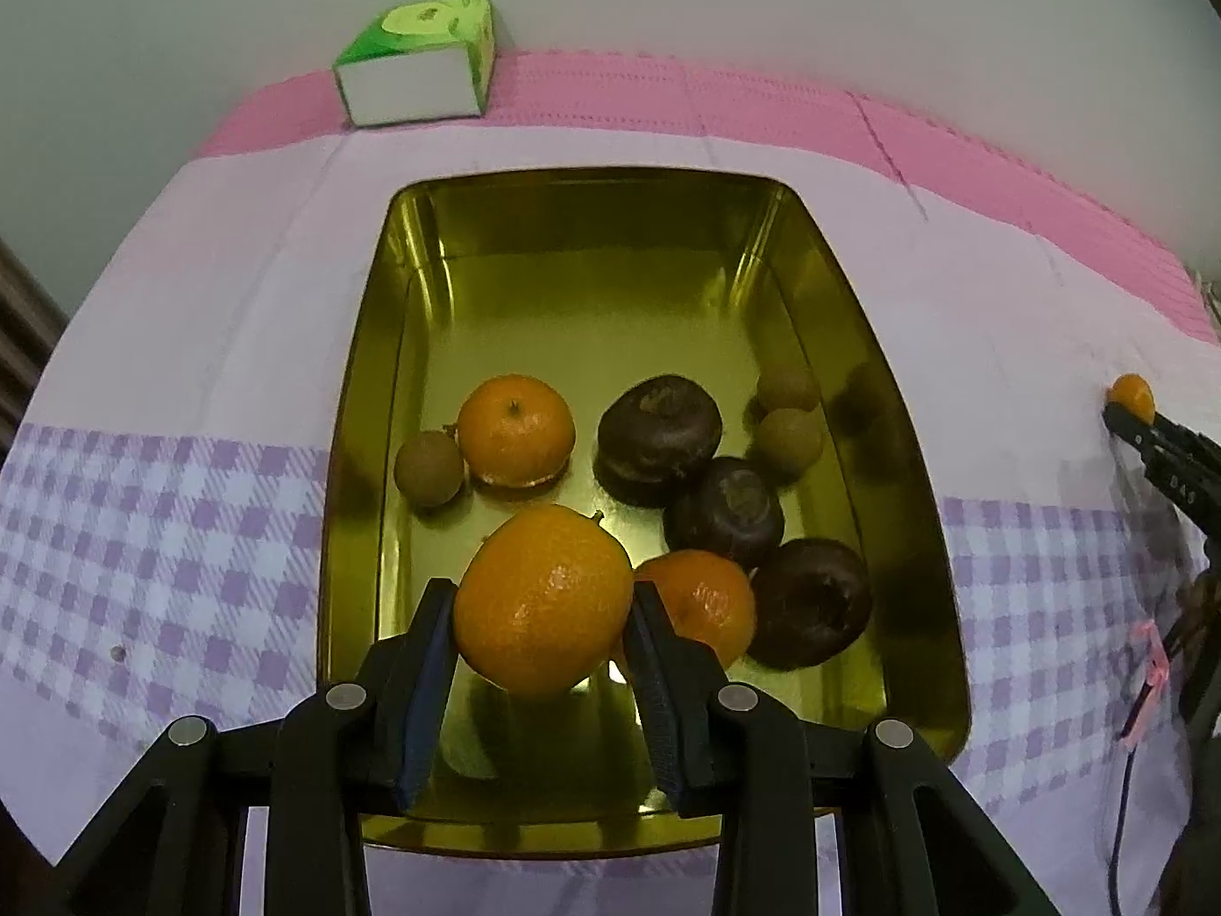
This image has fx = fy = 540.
Query: How wide is the small kiwi at (427, 464), for grasping purposes (mm)? Number only.
Result: 24
Query: Order the gold metal tray and the small kiwi at (427, 464) by distance to the camera: which is closest?
Result: small kiwi
